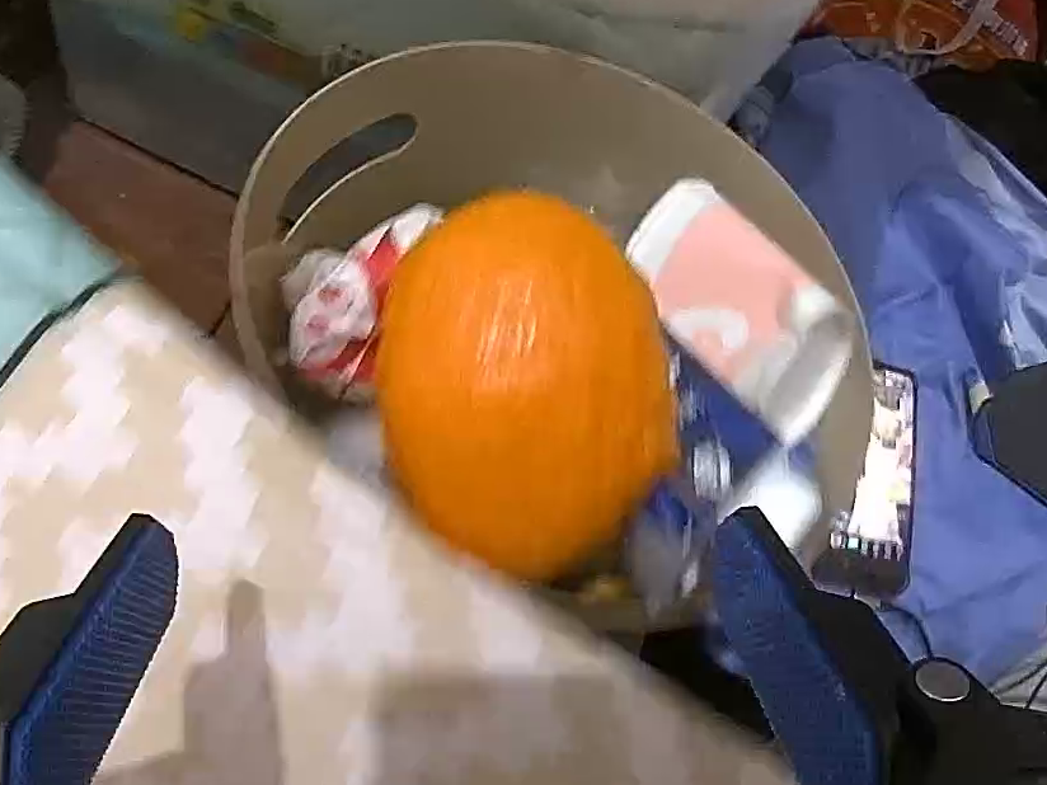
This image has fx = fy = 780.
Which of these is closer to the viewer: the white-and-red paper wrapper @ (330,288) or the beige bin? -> The white-and-red paper wrapper
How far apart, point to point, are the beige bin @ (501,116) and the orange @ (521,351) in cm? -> About 16.3 cm
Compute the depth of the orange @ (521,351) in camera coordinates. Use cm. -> About 16.2 cm
